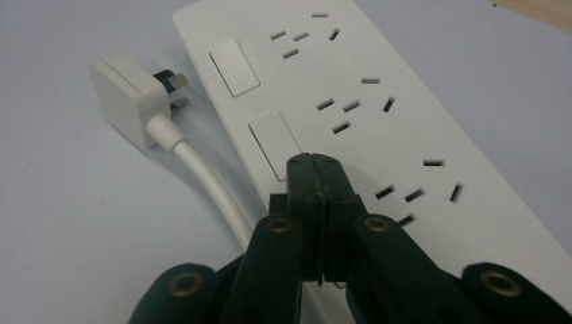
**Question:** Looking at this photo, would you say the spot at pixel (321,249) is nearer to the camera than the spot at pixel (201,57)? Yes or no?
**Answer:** yes

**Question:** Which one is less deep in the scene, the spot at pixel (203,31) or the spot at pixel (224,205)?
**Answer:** the spot at pixel (224,205)

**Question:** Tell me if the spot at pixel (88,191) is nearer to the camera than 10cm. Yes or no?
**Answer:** no

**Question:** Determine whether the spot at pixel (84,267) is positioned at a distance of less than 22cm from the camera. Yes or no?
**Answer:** yes

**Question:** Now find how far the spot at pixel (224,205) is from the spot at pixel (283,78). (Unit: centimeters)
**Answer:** 6.1cm

